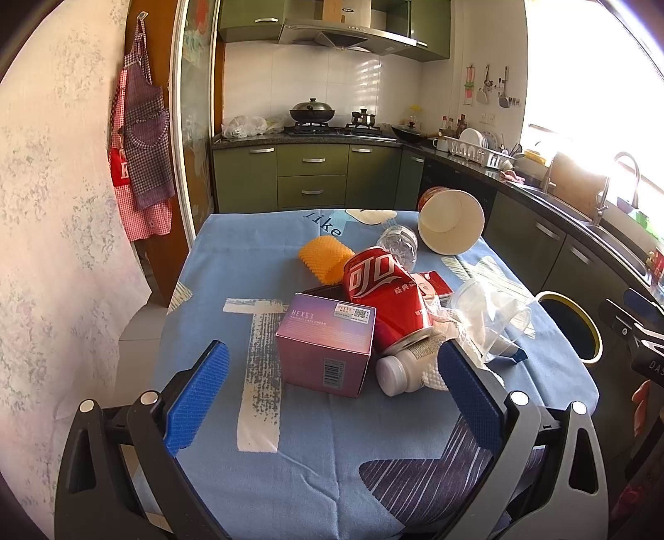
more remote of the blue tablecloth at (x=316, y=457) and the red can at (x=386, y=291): the red can
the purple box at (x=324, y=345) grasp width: 0.076 meters
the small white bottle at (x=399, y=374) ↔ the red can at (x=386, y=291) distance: 0.086 meters
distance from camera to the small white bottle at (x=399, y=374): 0.211 meters
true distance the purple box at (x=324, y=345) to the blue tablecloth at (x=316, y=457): 0.104 meters
